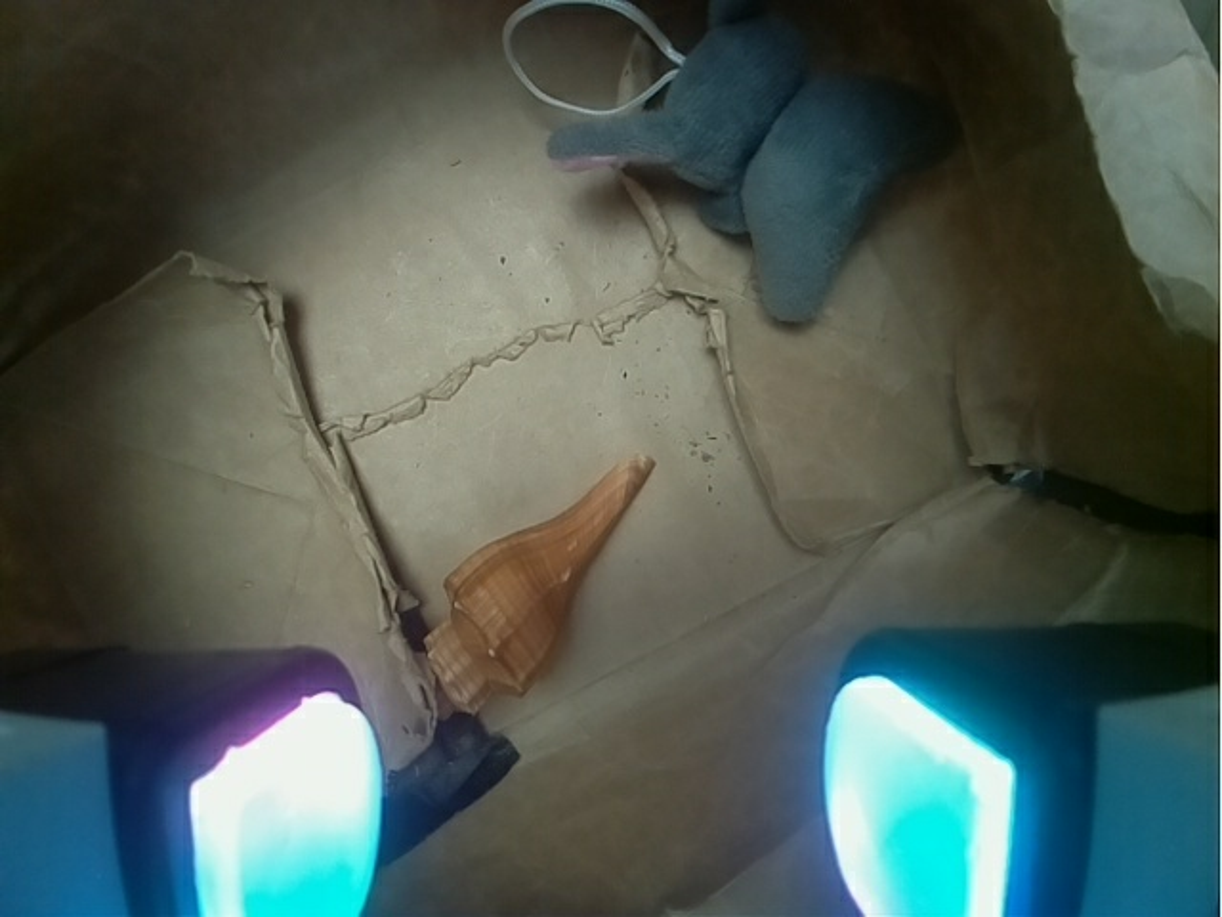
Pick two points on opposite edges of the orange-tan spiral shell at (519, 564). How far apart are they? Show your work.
True span: about 2.8 cm
Edges: (485, 546), (576, 595)
Span in the image = sqrt((576 - 485)^2 + (595 - 546)^2) = 103 px
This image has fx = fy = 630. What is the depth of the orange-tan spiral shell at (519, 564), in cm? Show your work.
Depth = focal length * true span / span in the image = 630 * 2.8 / 103 = 17.1 cm
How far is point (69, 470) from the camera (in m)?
0.178
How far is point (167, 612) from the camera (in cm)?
17.7
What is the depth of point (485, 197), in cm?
17.9
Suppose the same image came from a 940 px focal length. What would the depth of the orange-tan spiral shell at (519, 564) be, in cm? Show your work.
Depth = focal length * true span / span in the image = 940 * 2.8 / 103 = 25.6 cm
